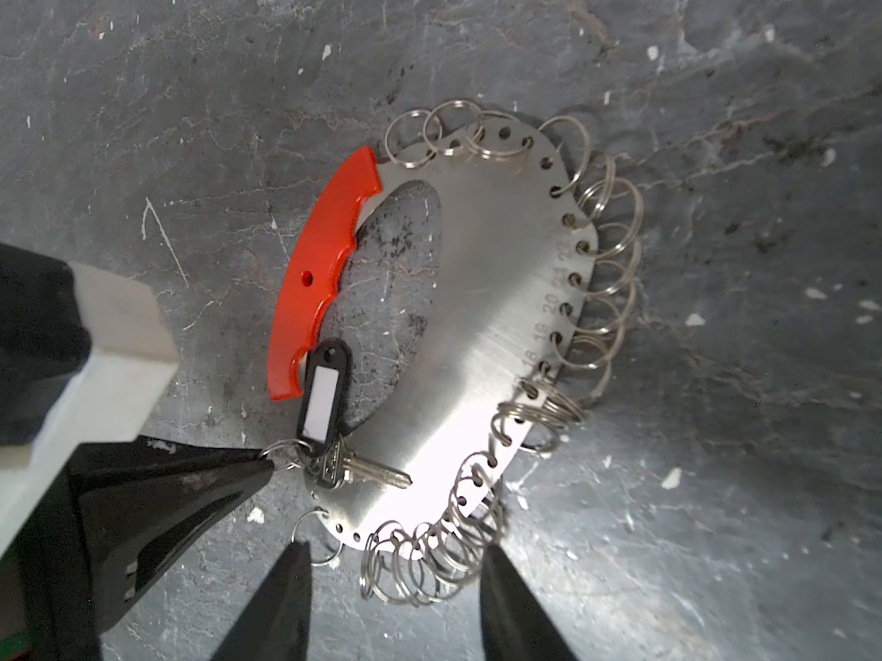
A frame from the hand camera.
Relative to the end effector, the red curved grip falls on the left.
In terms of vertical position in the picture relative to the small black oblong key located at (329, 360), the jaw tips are further down.
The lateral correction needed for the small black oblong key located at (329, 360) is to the left.
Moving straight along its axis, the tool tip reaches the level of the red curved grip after 123 mm.
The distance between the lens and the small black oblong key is 193 mm.
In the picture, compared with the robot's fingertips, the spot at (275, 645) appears lower.
